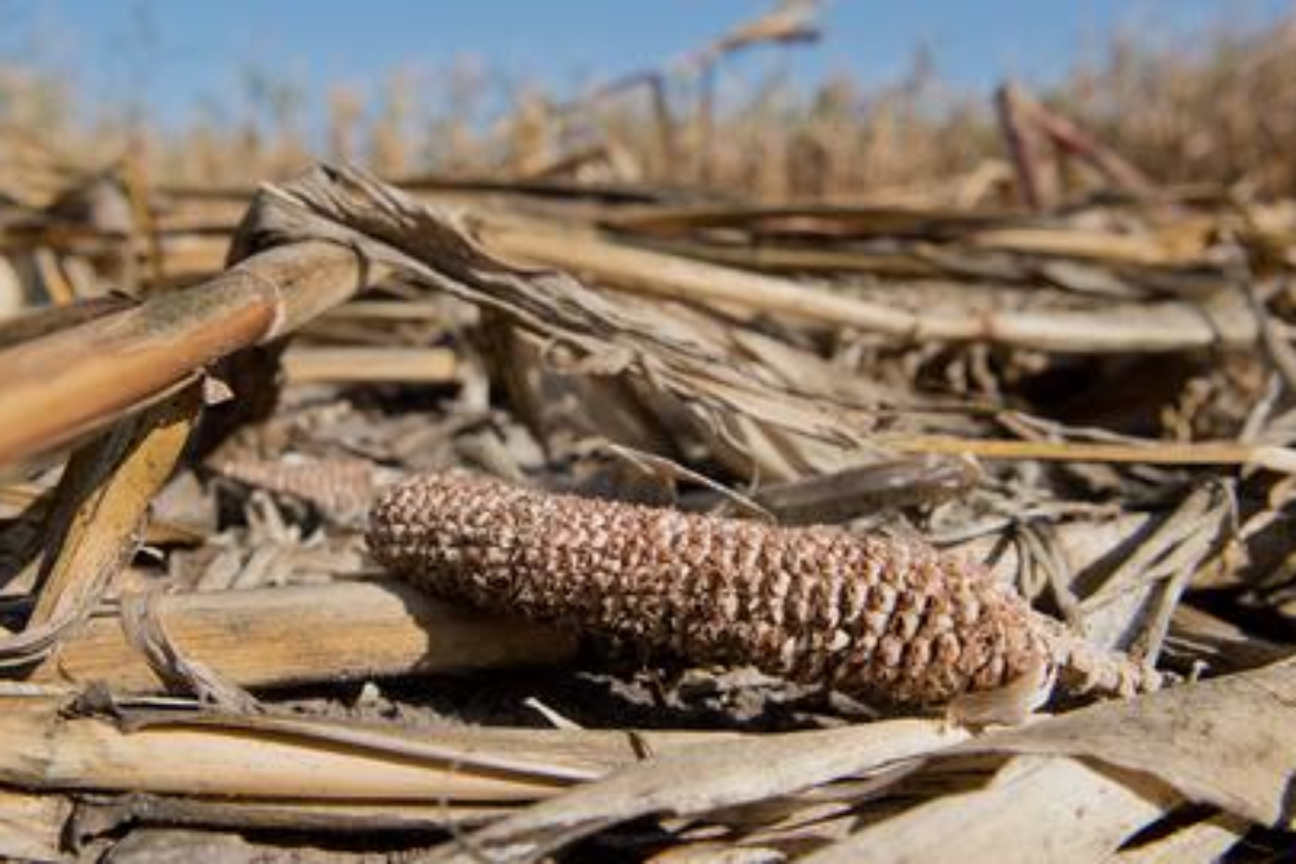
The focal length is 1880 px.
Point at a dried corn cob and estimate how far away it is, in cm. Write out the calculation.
Position in the image: (734, 590)
Opposite edges: (376, 520), (1156, 680)
Size in pixels = √((1156 − 376)² + (680 − 520)²) = 796 px
Real size ≈ 16.5 cm
Depth = focal length × real size / size in pixels = 1880 × 16.5 / 796 = 39.0 cm
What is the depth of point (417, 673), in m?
0.431
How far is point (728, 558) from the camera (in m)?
0.388
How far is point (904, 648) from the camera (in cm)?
38.0
